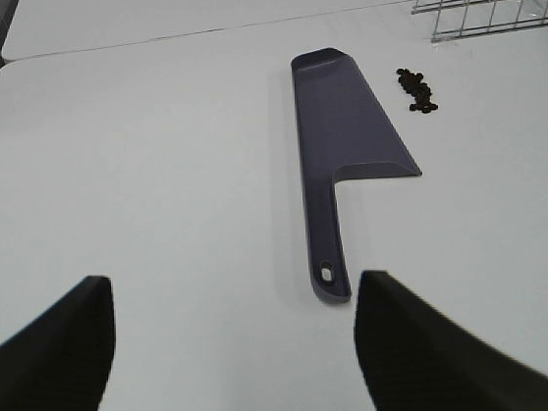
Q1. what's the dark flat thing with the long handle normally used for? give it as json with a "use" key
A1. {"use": "scooping up swept dirt and crumbs"}

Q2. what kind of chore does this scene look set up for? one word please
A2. cleaning

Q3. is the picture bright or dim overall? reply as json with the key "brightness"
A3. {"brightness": "bright"}

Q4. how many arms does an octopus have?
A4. eight arms

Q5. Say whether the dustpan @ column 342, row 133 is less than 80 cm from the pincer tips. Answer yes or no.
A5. Yes.

